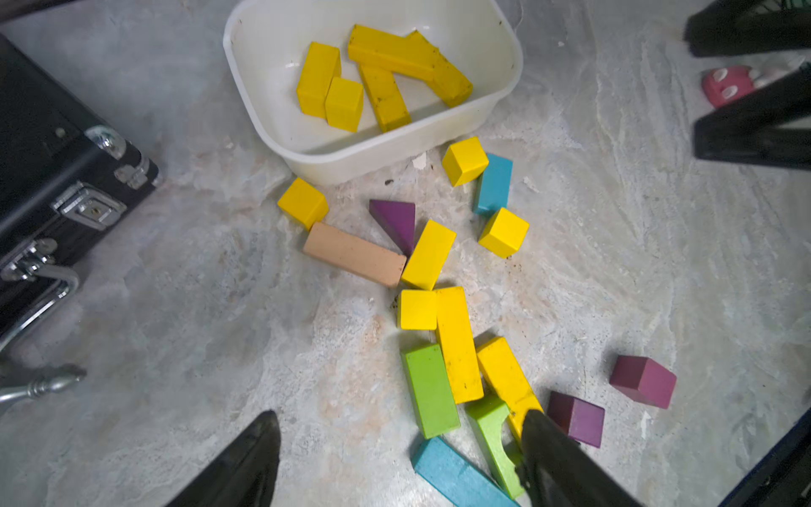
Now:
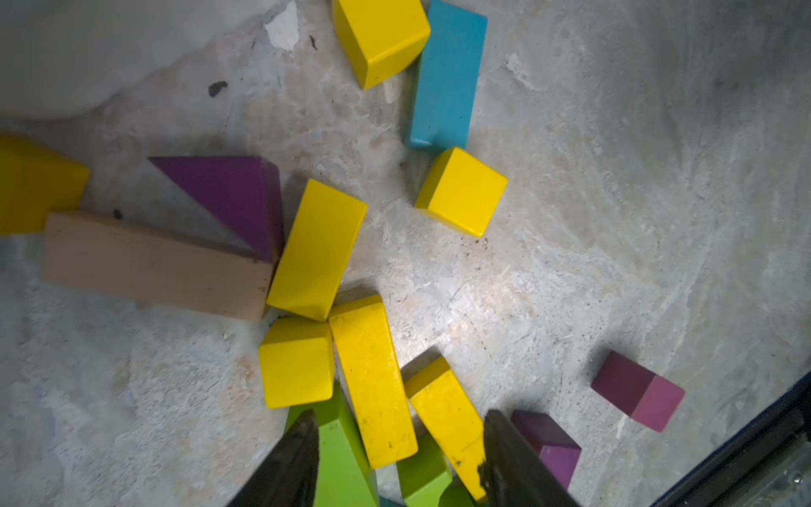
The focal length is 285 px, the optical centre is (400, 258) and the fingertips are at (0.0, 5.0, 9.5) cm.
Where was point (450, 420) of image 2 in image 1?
[505, 375]
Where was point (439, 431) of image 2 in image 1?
[498, 382]
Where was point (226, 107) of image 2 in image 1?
[391, 189]
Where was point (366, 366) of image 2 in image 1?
[452, 324]
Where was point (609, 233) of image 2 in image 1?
[598, 271]
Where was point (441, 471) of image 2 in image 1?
[501, 404]
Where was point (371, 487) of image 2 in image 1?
[454, 409]
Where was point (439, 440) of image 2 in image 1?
[498, 390]
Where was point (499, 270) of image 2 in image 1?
[529, 284]
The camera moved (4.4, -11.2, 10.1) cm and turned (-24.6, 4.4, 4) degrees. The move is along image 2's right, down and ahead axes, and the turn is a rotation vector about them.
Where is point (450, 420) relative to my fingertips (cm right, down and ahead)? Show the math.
In image 1: (505, 375)
Lens distortion: small
Without the rotation = (505, 375) rotated by (24.6, -4.4, -4) degrees = (477, 239)
Parallax in y = 239 - 420 = -181 px
Pixels from centre = 239 - 258 = -19 px
Depth = (focal length * move down - pixels from centre * move ahead) / parallax = (285 * (-11.2) - (-19) * 10.1) / (-181) = (-3192 - (-191.9)) / (-181) = -3000.1 / (-181) = 16.6 cm
Right of the camera ≈ 2.9 cm
Down from the camera ≈ 8.8 cm
From the fingertips = (right, down, depth) - fingertips = (2.9, 8.8, 16.6) - (0.0, 5.0, 9.5) = (2.9, 3.8, 7.1) cm
Would closing now pinch that exact spot? no
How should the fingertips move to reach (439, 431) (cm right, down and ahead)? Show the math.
In image 1: (498, 382)
Lens distortion: small
Without the rotation = (498, 382) rotated by (24.6, -4.4, -4) degrees = (471, 246)
Parallax in y = 246 - 431 = -185 px
Pixels from centre = 246 - 258 = -12 px
Depth = (focal length * move down - pixels from centre * move ahead) / parallax = (285 * (-11.2) - (-12) * 10.1) / (-185) = (-3192 - (-121.2)) / (-185) = -3070.8 / (-185) = 16.6 cm
Right of the camera ≈ 2.3 cm
Down from the camera ≈ 9.4 cm
From the fingertips = (right, down, depth) - fingertips = (2.3, 9.4, 16.6) - (0.0, 5.0, 9.5) = (2.3, 4.4, 7.1) cm
Would closing now pinch that exact spot? no
